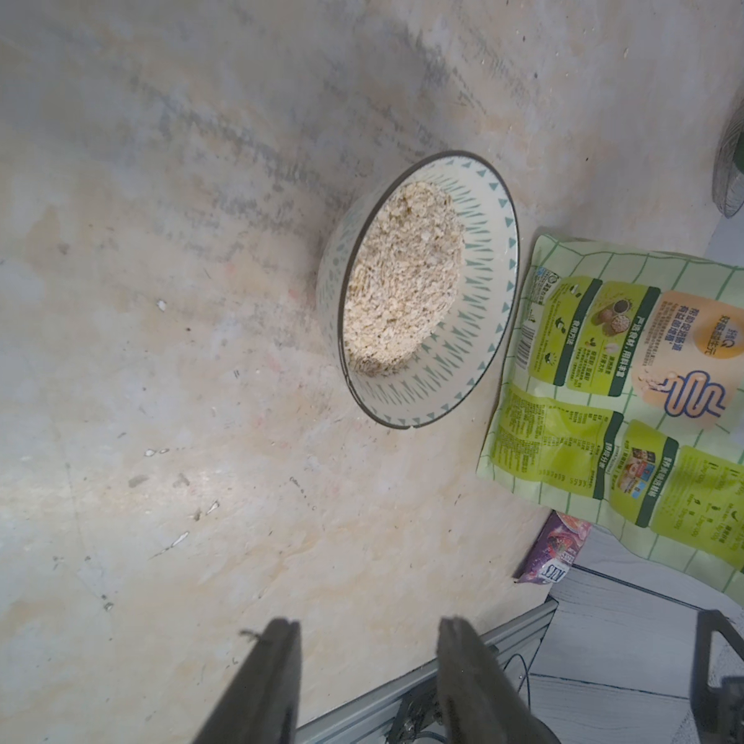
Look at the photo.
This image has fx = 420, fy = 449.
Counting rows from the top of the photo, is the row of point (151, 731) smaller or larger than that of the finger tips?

larger

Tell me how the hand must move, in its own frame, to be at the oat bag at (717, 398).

221 mm to the right, 30 mm down, 163 mm forward

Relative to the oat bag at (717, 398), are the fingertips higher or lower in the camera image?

lower

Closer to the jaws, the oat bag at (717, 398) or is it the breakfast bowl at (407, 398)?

the breakfast bowl

